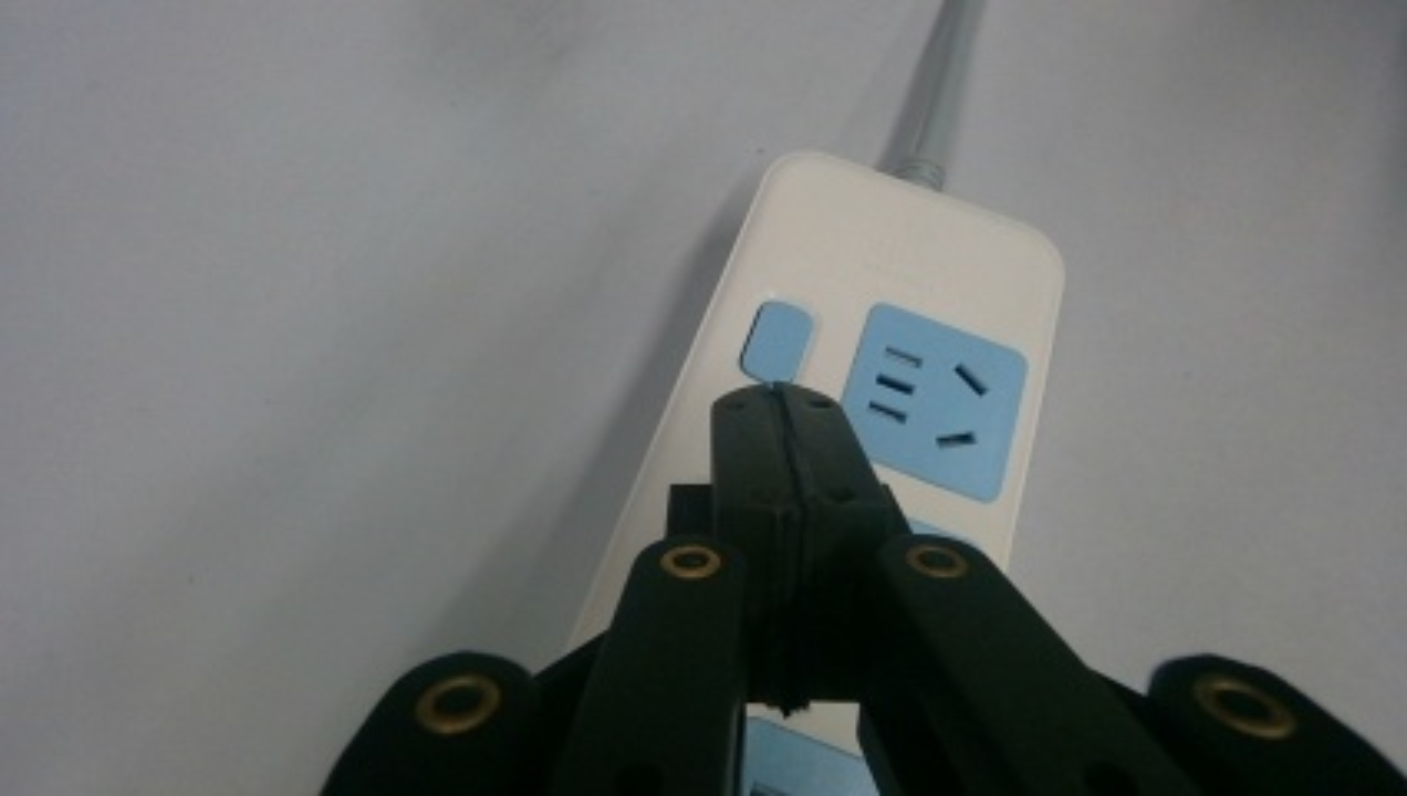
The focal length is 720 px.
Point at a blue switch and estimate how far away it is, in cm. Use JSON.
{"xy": [778, 339], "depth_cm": 14.7}
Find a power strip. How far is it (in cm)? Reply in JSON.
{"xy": [887, 306], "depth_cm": 15.1}
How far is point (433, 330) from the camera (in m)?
0.173
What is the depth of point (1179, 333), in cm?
18.7
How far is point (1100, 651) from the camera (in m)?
0.157
